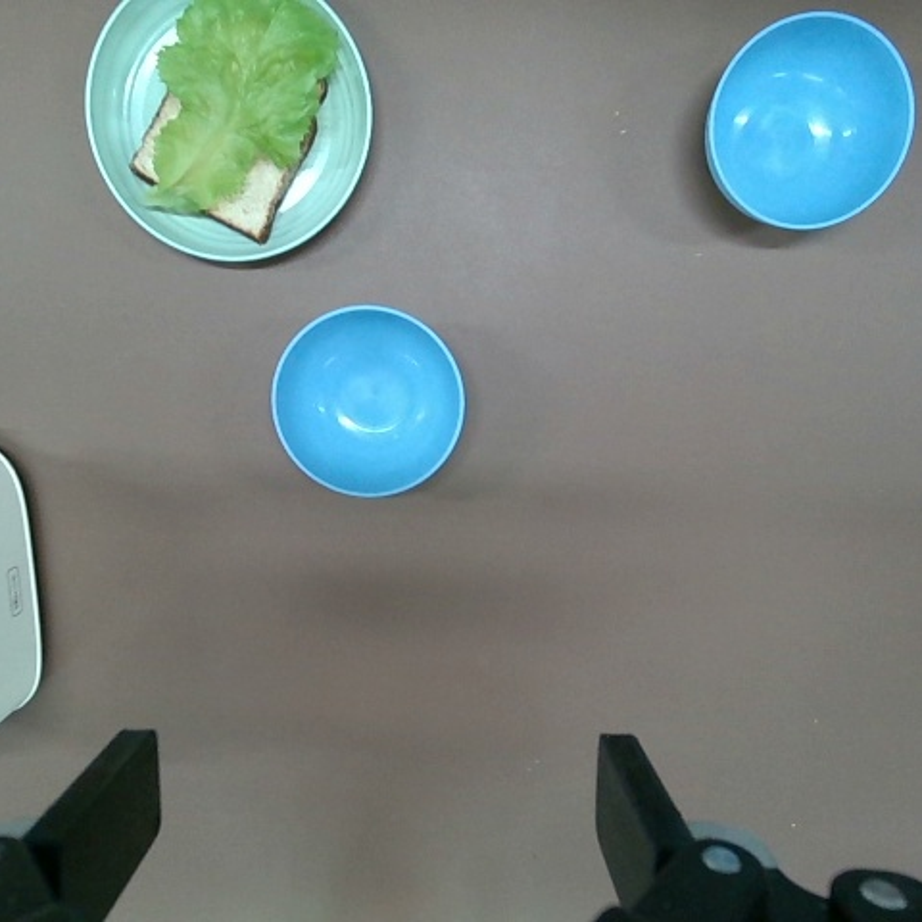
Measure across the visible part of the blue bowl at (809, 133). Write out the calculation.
Actual size ≈ 13.4 cm
Opposite edges: (722, 76), (899, 165)
Size in the image = √((899 − 722)² + (165 − 76)²) = 198 px
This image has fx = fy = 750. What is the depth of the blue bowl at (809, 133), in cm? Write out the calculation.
Depth = focal length × actual size ÷ size in the image = 750 × 13.4 ÷ 198 = 50.8 cm
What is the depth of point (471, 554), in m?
0.594
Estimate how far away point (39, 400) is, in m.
0.578
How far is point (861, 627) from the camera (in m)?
0.599
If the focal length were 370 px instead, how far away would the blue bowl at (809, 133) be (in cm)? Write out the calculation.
Depth = focal length × actual size ÷ size in the image = 370 × 13.4 ÷ 198 = 25.0 cm
